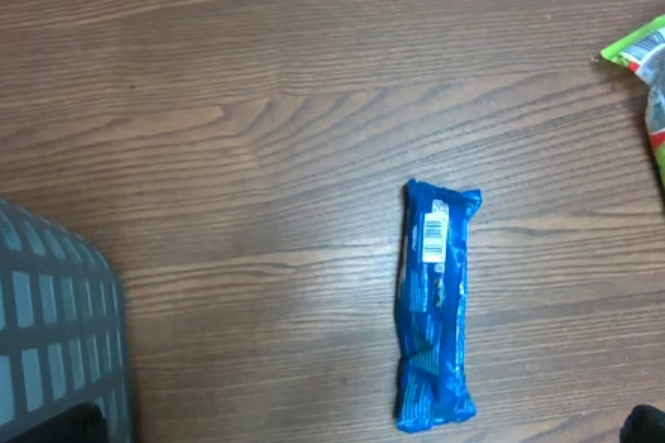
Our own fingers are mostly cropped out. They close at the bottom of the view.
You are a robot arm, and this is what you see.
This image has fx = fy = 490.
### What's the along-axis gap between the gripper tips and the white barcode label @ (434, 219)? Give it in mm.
275

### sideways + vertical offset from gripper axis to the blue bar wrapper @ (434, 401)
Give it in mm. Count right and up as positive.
(58, -185)

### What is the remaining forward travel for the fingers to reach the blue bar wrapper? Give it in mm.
212

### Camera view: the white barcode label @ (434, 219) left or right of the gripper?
right

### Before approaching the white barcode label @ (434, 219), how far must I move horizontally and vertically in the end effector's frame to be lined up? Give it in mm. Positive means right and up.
(58, -63)

